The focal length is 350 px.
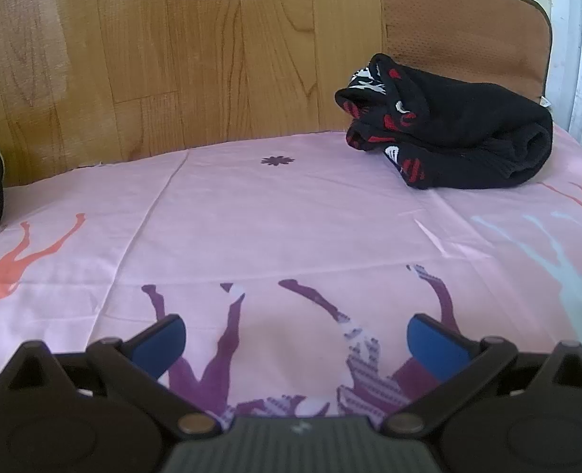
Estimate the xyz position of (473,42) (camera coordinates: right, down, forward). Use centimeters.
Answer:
(26.4, -28.3, 40.4)

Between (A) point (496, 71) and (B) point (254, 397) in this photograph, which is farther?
(A) point (496, 71)

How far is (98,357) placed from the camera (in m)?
0.079

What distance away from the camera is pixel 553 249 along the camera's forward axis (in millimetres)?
205

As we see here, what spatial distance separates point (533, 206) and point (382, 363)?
215 millimetres

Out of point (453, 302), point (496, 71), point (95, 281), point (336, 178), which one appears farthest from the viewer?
point (496, 71)

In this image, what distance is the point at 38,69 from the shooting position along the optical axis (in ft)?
1.125

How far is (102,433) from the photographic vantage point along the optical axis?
0.050 m

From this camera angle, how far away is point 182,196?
0.304m

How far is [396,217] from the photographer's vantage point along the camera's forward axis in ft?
0.835

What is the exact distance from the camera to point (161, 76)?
1.287ft

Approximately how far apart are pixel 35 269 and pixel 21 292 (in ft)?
0.087

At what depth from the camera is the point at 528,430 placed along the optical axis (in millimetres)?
47

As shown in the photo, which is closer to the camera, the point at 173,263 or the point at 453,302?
the point at 453,302

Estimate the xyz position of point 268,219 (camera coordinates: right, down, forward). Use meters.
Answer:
(-0.017, -0.013, 0.263)

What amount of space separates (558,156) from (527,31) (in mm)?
224

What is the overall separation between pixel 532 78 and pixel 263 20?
1.426 ft

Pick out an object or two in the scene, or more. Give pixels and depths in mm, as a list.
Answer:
- wooden panel (126, 28): 347 mm
